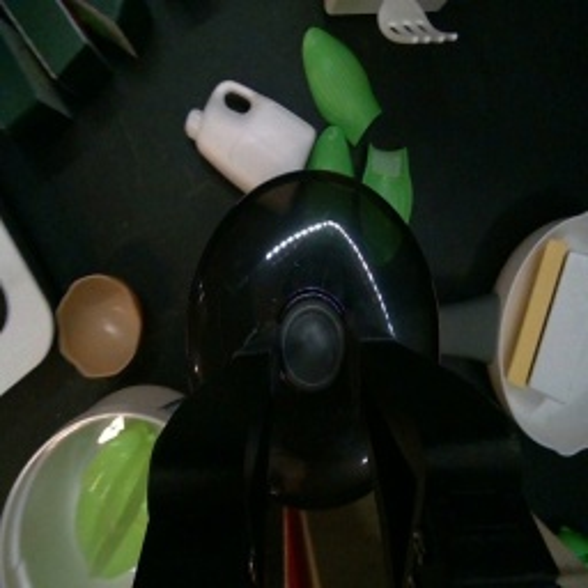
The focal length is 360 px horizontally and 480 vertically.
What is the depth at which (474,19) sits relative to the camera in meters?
0.24

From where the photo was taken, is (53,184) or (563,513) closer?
(53,184)

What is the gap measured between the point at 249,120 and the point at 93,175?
0.09 metres

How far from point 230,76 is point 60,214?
0.12 meters

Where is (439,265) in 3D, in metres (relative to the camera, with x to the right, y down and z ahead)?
(0.099, -0.014, 0.248)

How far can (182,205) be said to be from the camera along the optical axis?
8.51 inches

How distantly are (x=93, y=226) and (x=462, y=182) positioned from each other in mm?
237

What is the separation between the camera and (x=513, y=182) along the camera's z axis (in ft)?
0.83

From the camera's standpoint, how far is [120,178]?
0.21m

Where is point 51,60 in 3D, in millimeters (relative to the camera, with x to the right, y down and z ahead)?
(-126, -90, 185)

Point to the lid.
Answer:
[311, 322]

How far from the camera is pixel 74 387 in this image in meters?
0.22

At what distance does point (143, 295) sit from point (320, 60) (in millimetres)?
151

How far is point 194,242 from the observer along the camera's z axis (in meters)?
0.22

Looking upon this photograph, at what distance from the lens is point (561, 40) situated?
250mm

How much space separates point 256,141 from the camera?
201 millimetres
